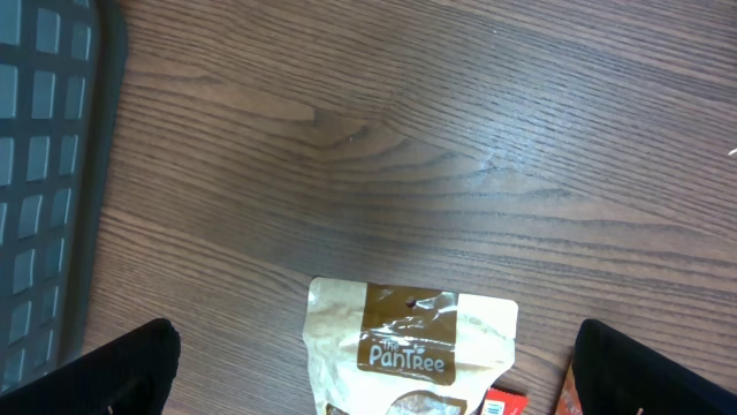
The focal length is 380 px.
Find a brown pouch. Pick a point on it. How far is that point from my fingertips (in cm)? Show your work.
Where the fingertips would meet: pixel (366, 341), depth ≈ 9.5 cm
Brown pouch: pixel (411, 345), depth ≈ 27.1 cm
Forward = object depth − fingertip depth = 27.1 − 9.5 = 17.6 cm
Right of the fingertips ≈ 3.1 cm
Down from the fingertips ≈ 6.5 cm
Total distance = √(forward² + right² + down²) = √(17.6² + 3.1² + 6.5²) = 19.0 cm
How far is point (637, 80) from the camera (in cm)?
24.4
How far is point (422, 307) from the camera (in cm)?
27.9
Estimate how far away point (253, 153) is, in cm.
27.8
